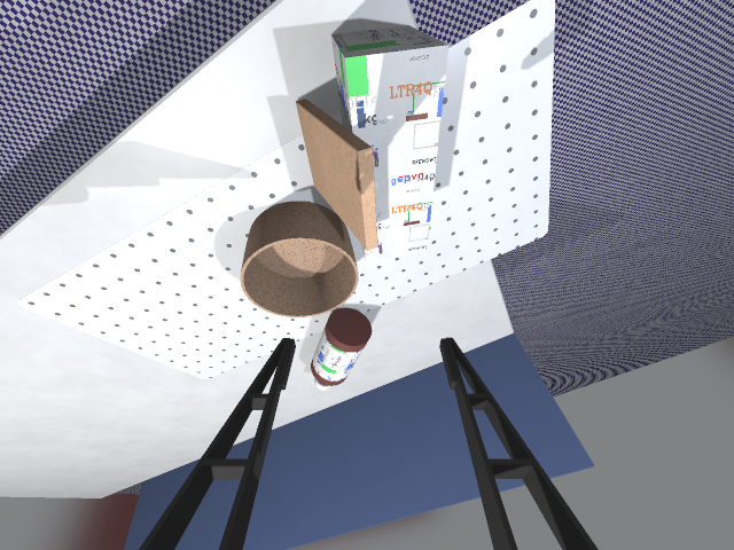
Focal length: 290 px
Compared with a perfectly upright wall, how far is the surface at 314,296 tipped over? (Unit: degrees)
1 deg

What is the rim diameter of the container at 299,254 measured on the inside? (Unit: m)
0.100 metres

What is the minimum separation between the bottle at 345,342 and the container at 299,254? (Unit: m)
0.059 metres

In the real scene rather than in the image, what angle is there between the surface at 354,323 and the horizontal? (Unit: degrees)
90 deg

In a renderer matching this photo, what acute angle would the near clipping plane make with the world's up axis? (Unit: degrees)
43 deg

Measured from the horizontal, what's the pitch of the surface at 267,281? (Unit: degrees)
88 deg

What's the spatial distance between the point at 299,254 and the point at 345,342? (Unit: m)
0.122 metres

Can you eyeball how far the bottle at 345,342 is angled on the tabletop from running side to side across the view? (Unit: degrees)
71 deg

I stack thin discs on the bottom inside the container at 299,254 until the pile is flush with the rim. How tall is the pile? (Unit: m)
0.054 metres

